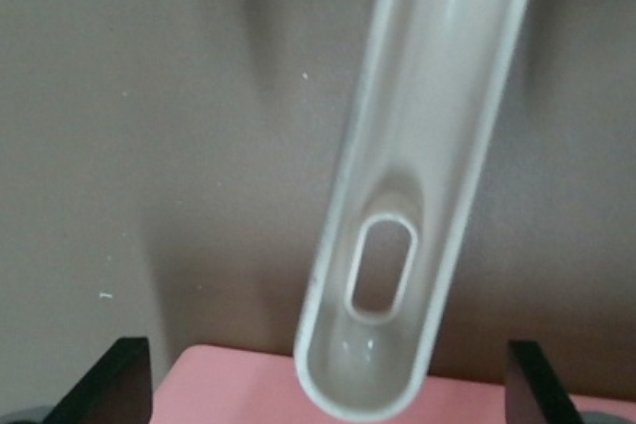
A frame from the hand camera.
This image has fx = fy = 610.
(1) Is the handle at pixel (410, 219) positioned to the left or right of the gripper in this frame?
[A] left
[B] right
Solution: B
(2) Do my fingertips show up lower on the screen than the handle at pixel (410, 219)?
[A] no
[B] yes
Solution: B
